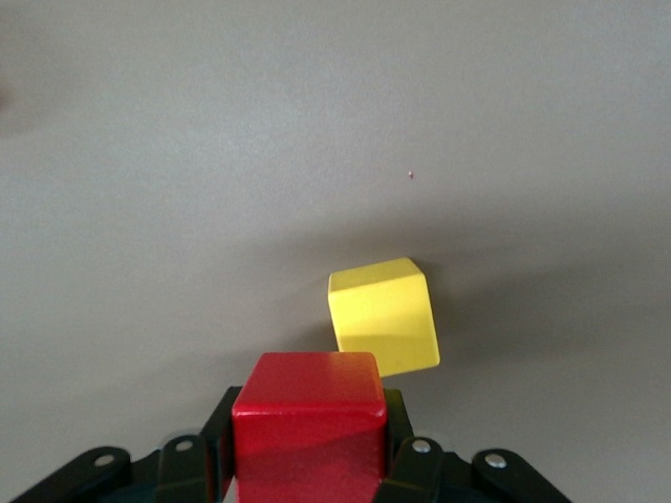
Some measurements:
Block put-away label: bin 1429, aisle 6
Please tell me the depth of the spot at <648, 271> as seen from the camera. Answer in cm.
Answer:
25.3 cm.
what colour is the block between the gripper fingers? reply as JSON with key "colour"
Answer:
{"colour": "red"}
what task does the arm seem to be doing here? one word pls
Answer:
Stacking
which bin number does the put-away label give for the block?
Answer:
Bin 1429
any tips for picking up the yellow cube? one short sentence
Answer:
Empty the gripper first, then line the fingers up with two opposite faces.
